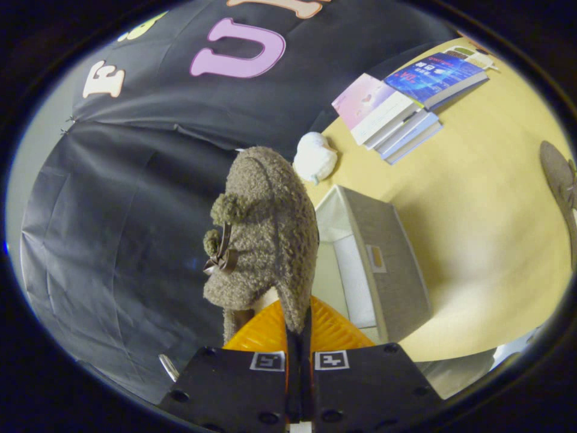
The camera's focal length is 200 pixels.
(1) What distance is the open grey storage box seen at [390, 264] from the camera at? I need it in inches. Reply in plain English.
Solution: That's 9.3 in.
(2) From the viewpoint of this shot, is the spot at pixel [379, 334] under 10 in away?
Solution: yes
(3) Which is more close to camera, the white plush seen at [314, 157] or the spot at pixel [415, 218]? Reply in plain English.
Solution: The spot at pixel [415, 218], it seems.
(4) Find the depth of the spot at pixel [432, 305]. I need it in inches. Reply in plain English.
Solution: The camera is 9.3 in from the spot at pixel [432, 305].
